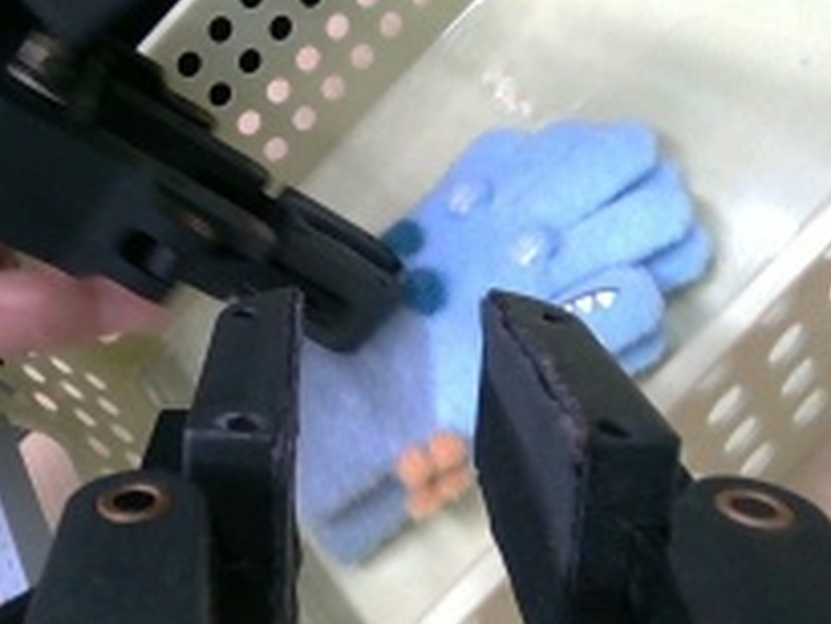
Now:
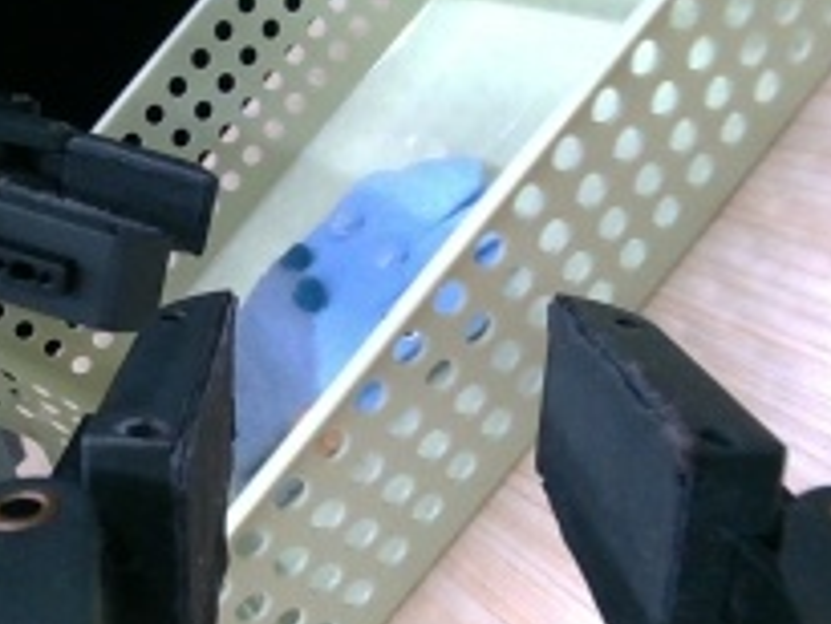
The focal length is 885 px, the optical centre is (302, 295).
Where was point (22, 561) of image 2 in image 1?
on the gripper
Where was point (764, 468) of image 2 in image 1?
on the gripper
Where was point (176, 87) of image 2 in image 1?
out of view
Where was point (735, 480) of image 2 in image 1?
on the gripper
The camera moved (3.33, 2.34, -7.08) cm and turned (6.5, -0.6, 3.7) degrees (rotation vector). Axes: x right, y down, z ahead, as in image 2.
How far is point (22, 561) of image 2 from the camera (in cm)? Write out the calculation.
Same point in image 1: it moves with the camera, so can't triangulate
Estimated depth ≈ 6.3 cm
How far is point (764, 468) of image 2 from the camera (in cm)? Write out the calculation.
Same point in image 1: it moves with the camera, so can't triangulate
Estimated depth ≈ 6.9 cm
